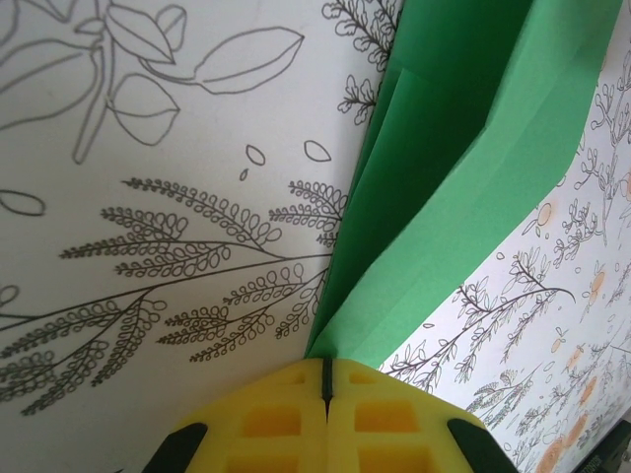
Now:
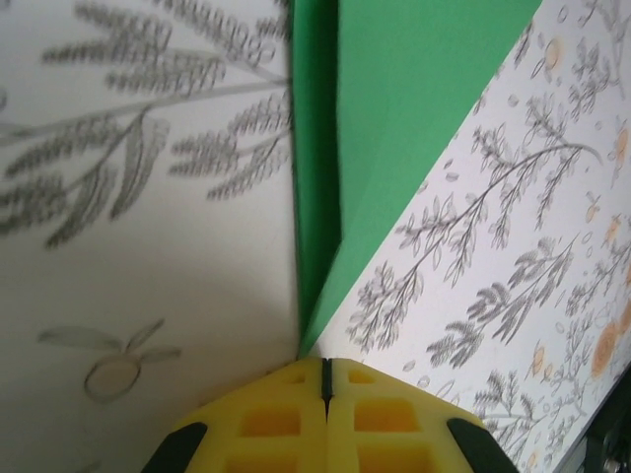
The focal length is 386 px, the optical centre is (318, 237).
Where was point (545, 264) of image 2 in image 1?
[504, 392]
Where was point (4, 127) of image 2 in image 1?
[9, 316]
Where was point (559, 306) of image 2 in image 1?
[510, 428]
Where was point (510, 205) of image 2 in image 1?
[479, 344]
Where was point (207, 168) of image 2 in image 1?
[194, 337]
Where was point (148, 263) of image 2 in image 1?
[119, 421]
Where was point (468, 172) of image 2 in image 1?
[445, 320]
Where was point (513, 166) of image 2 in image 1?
[489, 311]
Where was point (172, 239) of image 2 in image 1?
[146, 399]
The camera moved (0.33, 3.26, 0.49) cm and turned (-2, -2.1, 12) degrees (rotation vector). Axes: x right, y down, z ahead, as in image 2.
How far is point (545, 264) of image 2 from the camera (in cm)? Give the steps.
In image 1: (504, 392)
Lens distortion: small
With the camera's turn undone = (504, 392) rotated by (2, 2.1, -12) degrees = (547, 336)
Disparity in y = 336 - 264 = 72 px
Pixels from centre = 336 - 237 = 99 px
Depth = (focal length * move down - pixels from centre * move ahead) / disparity = (386 * 3.26 - 99 * 0.49) / 72 = (1258.36 - 48.51) / 72 = 1209.85 / 72 = 16.8 cm
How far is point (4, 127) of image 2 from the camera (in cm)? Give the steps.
In image 1: (9, 316)
Lens distortion: small
With the camera's turn undone = (9, 316) rotated by (2, 2.1, -12) degrees = (55, 359)
Disparity in y = 359 - 127 = 232 px
Pixels from centre = 359 - 237 = 122 px
Depth = (focal length * move down - pixels from centre * move ahead) / disparity = (386 * 3.26 - 122 * 0.49) / 232 = (1258.36 - 59.78) / 232 = 1198.58 / 232 = 5.2 cm
